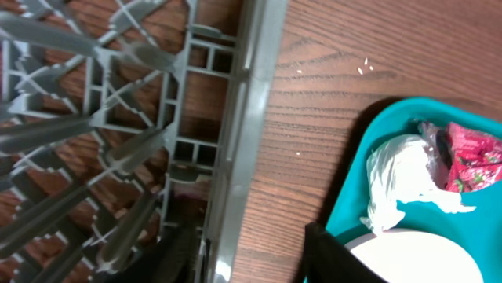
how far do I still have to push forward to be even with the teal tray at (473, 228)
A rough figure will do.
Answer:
0.12 metres or so.
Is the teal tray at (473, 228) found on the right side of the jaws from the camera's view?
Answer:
yes
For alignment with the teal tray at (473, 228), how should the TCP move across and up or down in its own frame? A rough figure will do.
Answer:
Go 0.23 metres right and 0.12 metres down.
